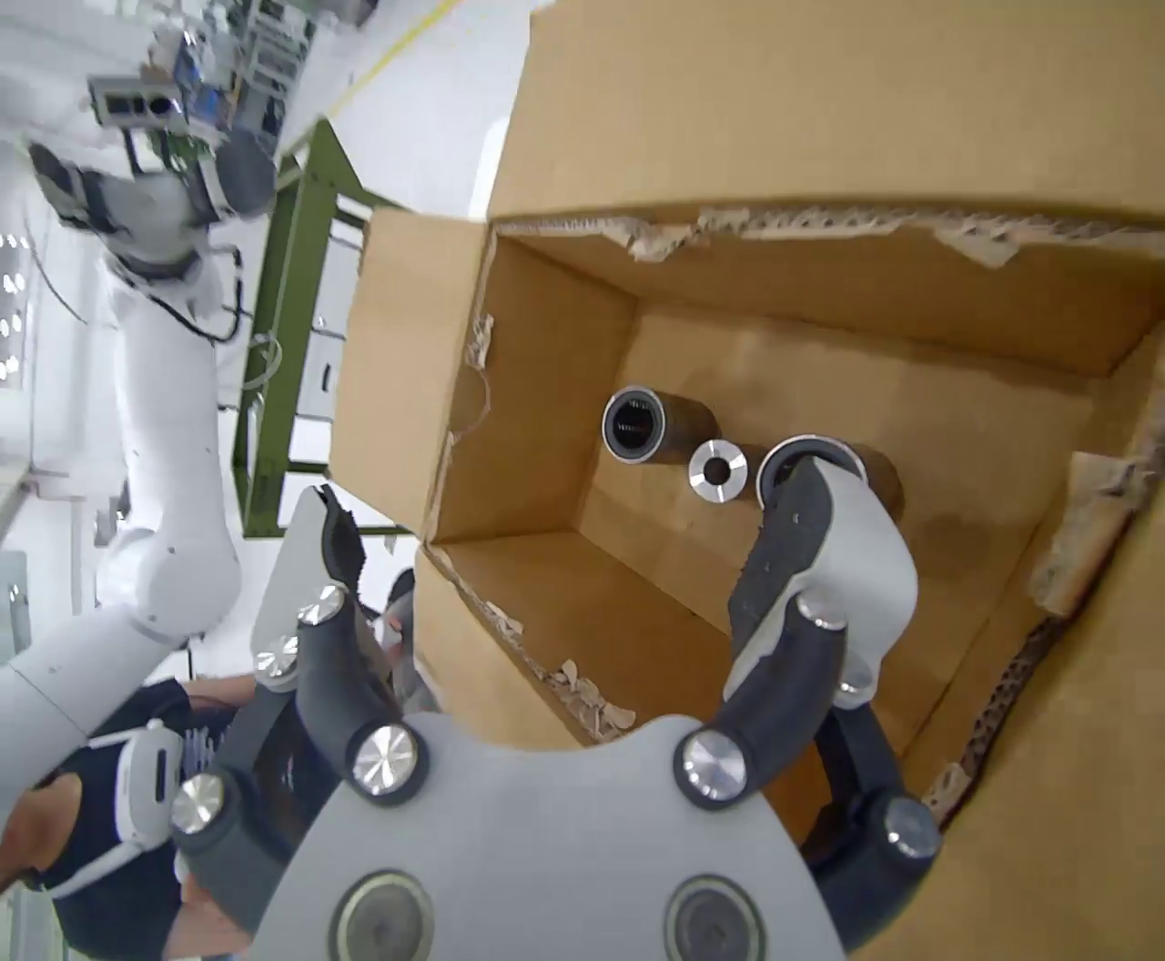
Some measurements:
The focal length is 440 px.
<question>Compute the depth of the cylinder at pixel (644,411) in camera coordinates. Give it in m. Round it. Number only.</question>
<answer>0.30</answer>
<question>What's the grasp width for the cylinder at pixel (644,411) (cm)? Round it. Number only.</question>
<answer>4</answer>
